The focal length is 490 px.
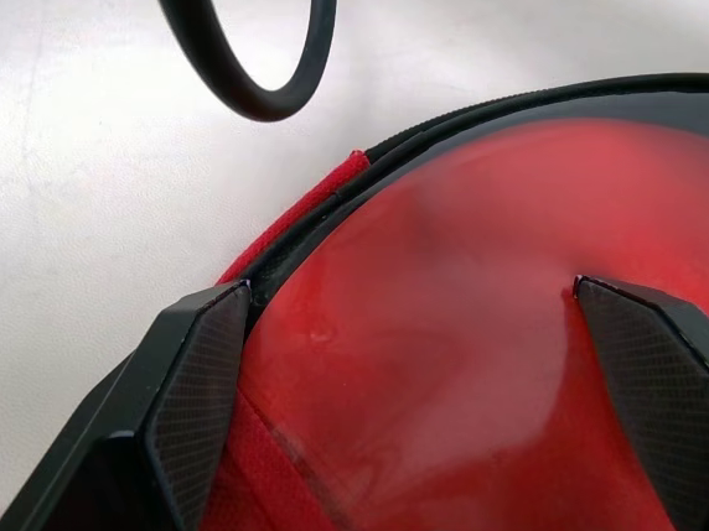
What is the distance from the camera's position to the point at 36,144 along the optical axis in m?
0.135

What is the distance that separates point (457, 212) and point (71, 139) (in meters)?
0.109

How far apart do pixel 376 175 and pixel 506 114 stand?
0.038 meters

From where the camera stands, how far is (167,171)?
131 millimetres

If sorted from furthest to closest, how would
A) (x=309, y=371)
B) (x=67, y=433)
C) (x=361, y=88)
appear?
(x=361, y=88) > (x=309, y=371) > (x=67, y=433)

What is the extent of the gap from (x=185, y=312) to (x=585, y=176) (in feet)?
0.299

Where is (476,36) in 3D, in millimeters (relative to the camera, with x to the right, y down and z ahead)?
(42, -78, 164)

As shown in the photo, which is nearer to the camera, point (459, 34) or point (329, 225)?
point (329, 225)

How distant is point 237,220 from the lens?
4.93 inches

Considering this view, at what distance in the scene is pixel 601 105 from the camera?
0.121 meters

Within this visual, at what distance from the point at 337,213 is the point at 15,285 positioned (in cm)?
7.9

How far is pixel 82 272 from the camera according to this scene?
0.386ft

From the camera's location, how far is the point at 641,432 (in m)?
0.078

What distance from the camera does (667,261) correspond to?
10.4 centimetres

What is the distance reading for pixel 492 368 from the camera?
9.7 centimetres

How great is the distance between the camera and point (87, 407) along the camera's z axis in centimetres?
6.4

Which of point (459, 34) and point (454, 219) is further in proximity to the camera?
point (459, 34)

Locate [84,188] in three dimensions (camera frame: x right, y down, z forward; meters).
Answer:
(-0.071, -0.020, 0.129)

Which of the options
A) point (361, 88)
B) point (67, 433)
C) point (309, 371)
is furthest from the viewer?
point (361, 88)

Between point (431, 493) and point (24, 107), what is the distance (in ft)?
0.494

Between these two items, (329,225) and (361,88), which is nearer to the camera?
(329,225)

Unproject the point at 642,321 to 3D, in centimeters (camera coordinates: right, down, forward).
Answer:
(4.6, 0.9, 7.7)

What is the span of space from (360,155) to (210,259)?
4.5 cm
